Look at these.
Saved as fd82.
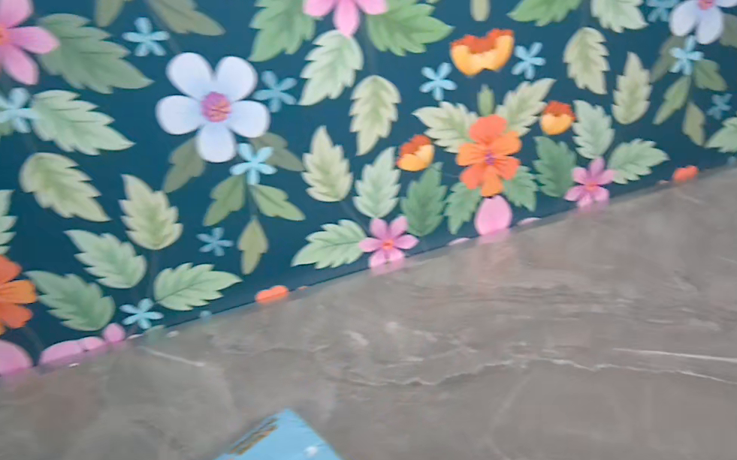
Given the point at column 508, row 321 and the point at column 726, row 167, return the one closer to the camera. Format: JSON {"answer": "point at column 508, row 321"}
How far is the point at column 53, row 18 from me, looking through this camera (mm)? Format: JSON {"answer_mm": 408}
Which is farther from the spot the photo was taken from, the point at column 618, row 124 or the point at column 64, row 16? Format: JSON {"answer": "point at column 618, row 124"}
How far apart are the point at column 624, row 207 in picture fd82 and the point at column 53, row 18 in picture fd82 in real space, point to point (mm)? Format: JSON {"answer_mm": 543}
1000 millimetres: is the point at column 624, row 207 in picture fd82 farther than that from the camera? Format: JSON {"answer": false}
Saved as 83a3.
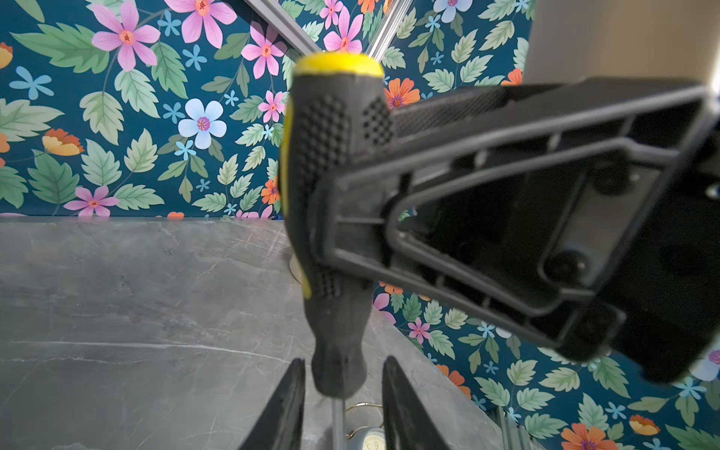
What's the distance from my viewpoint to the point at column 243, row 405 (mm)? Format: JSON {"answer_mm": 296}
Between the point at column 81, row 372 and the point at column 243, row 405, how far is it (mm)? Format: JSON {"answer_mm": 159}
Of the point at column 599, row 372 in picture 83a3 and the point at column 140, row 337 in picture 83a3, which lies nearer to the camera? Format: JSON {"answer": "point at column 140, row 337 in picture 83a3"}
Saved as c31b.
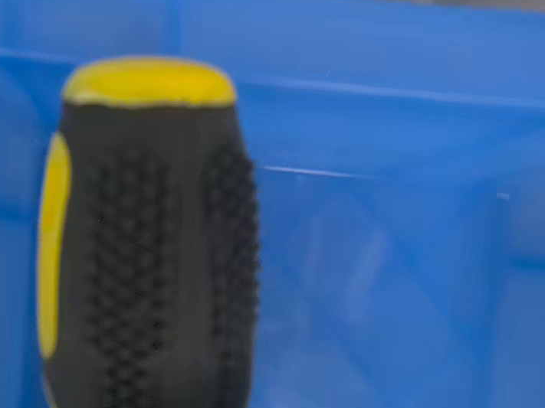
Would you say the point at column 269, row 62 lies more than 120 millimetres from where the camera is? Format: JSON {"answer": false}
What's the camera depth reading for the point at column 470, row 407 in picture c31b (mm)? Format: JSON {"answer_mm": 143}
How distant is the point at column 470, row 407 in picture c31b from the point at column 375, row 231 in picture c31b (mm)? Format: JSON {"answer_mm": 49}
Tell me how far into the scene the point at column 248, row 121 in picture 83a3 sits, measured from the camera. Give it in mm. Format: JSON {"answer_mm": 534}
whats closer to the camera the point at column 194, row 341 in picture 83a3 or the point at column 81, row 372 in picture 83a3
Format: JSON {"answer": "point at column 81, row 372 in picture 83a3"}
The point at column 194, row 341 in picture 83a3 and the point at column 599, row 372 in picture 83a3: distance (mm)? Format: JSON {"answer_mm": 755}
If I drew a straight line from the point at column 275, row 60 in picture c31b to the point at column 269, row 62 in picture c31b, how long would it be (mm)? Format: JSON {"answer_mm": 1}
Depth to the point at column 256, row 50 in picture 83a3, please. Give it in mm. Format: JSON {"answer_mm": 464}
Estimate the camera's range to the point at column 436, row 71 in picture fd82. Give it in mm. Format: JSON {"answer_mm": 478}
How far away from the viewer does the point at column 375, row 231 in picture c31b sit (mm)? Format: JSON {"answer_mm": 140}
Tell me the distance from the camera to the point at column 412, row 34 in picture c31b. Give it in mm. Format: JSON {"answer_mm": 85}
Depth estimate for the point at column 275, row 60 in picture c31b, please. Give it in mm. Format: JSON {"answer_mm": 81}
